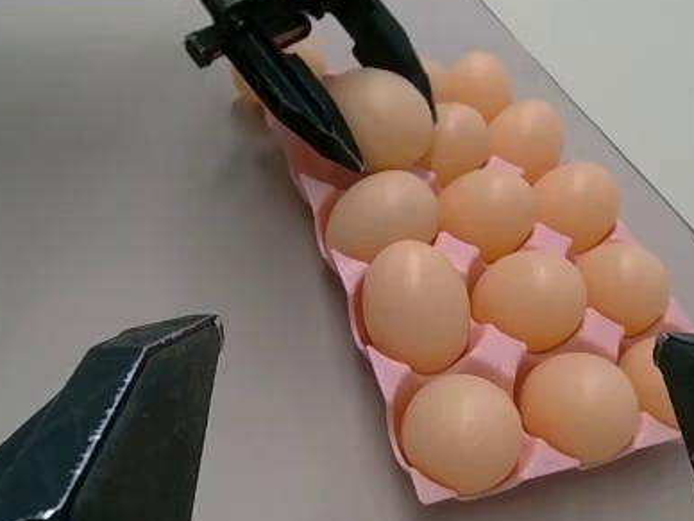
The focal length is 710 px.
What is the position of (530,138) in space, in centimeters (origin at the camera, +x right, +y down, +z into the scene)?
(8.3, -5.5, 31.8)

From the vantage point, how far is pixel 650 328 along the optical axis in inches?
10.68

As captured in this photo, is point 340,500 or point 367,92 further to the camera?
point 367,92

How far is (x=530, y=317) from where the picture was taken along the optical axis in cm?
25.5

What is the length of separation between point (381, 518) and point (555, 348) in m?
0.089

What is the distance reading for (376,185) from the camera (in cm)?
28.2

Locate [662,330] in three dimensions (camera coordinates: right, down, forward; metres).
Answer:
(0.126, 0.028, 0.273)

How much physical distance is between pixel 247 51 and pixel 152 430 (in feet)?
0.783

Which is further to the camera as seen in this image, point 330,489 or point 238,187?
point 238,187

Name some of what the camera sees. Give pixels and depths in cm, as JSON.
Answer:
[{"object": "egg carton", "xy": [498, 355], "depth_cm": 24.2}]

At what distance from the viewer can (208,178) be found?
344 mm

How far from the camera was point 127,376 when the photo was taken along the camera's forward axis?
7.2 cm

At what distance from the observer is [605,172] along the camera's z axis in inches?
12.03

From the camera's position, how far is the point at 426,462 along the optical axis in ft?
0.706

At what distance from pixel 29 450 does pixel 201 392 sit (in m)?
0.033

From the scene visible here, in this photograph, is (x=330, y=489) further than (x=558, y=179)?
No

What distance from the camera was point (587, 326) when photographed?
0.260 metres

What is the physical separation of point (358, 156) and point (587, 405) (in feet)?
0.443
